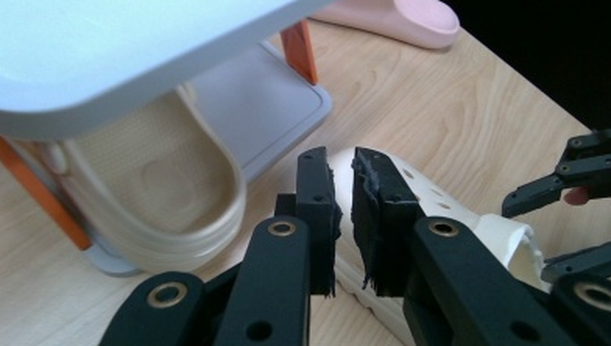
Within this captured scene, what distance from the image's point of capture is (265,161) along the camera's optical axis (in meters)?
0.282

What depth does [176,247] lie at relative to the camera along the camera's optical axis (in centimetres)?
18.1

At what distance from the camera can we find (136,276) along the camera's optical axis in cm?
22.1

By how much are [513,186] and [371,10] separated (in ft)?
0.849

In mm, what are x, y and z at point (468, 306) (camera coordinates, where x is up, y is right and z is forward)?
(-21, 25, 52)

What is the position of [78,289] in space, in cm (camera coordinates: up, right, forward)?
(-7.2, -14.0, 20.9)

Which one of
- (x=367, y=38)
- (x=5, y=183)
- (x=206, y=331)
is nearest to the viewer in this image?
(x=206, y=331)

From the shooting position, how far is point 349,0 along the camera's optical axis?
0.389m

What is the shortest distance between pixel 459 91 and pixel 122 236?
404 mm

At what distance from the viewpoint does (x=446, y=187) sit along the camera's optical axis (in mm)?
339

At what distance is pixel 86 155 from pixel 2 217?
0.229ft

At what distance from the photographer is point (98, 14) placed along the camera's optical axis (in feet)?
0.328

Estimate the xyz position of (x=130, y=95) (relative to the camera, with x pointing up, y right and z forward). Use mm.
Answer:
(21, -48, 93)

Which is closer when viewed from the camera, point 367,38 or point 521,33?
point 367,38

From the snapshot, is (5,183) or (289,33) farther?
(289,33)

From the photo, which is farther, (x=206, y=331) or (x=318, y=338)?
(x=318, y=338)

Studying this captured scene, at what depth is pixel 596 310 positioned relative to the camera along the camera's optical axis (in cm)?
5.4

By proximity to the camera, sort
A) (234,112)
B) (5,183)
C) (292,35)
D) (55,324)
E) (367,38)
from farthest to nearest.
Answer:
1. (367,38)
2. (292,35)
3. (234,112)
4. (5,183)
5. (55,324)

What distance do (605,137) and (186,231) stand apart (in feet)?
0.910

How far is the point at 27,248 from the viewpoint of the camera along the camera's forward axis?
211 mm

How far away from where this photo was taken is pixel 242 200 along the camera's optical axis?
0.655 feet

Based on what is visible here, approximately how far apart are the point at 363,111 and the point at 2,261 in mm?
311

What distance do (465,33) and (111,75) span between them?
534 millimetres
